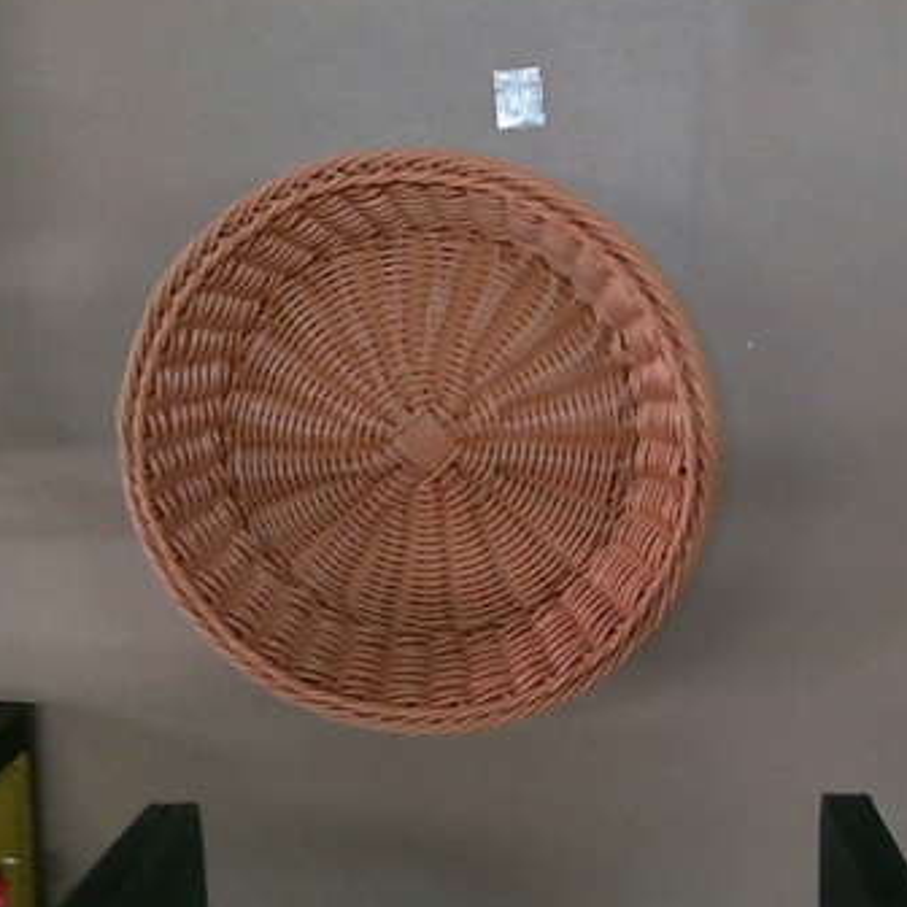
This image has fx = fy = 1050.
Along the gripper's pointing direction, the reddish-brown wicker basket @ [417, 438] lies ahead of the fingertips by 398 millimeters.
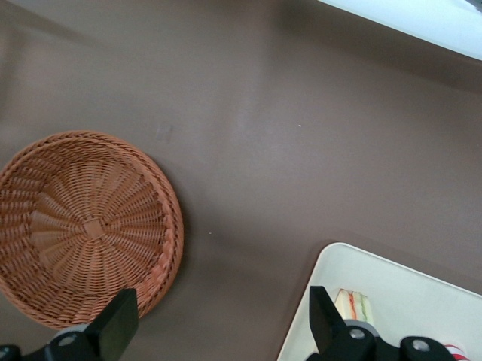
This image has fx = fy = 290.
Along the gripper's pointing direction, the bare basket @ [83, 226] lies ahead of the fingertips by 290 millimeters.
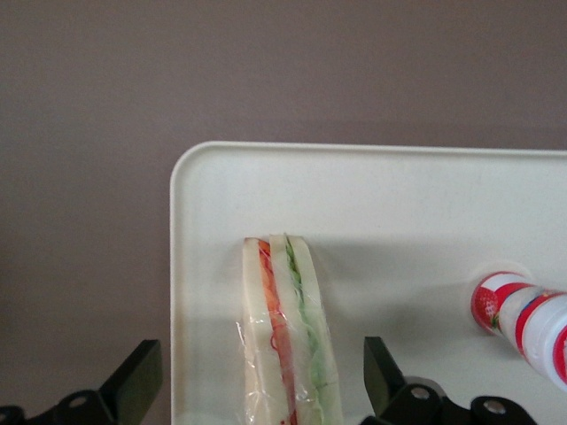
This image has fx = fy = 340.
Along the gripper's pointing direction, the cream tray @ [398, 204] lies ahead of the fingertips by 105 millimeters.
